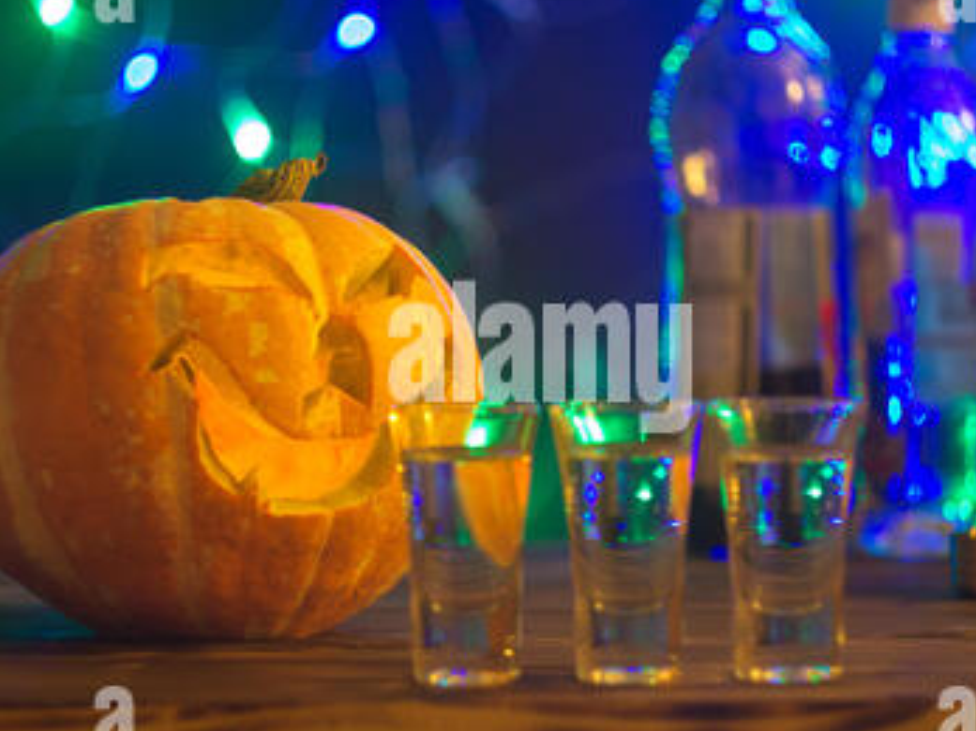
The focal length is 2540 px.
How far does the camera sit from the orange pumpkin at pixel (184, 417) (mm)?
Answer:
973 mm.
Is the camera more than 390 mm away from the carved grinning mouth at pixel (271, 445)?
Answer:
Yes.
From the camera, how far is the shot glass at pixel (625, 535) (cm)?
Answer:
88.5 cm.
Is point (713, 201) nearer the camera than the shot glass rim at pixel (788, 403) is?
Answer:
No.
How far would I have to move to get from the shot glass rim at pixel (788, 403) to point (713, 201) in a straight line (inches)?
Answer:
19.2 in.
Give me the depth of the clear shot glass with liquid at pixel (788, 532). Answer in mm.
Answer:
885 mm.
